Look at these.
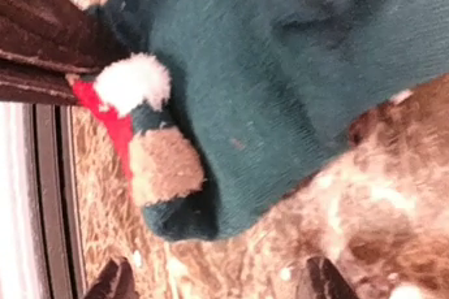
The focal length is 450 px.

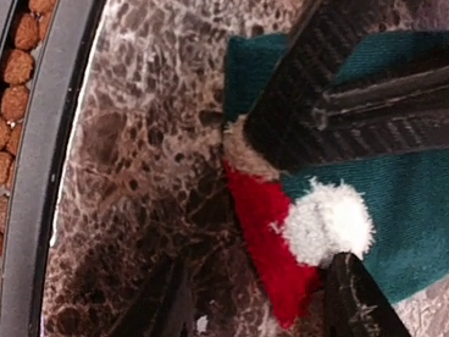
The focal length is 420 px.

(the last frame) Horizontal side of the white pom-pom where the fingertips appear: left
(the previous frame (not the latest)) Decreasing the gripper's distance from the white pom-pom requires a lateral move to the left.
